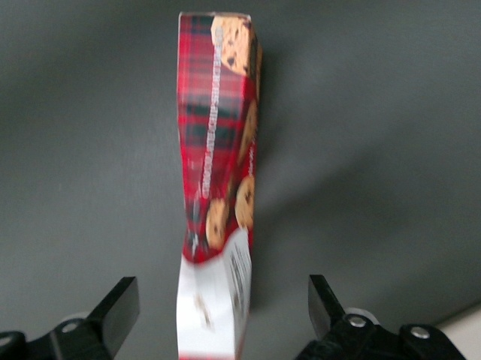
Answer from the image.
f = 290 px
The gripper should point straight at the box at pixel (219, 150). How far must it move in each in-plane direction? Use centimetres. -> left 0.2 cm, up 7.0 cm
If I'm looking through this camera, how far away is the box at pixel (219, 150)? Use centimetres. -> around 17.2 cm
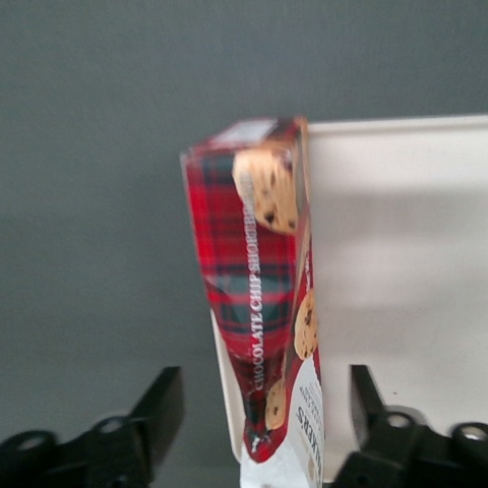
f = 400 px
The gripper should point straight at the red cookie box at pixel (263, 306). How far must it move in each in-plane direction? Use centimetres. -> right 0.4 cm, up 4.6 cm
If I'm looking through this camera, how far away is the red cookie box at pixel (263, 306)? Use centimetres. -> around 10.6 cm
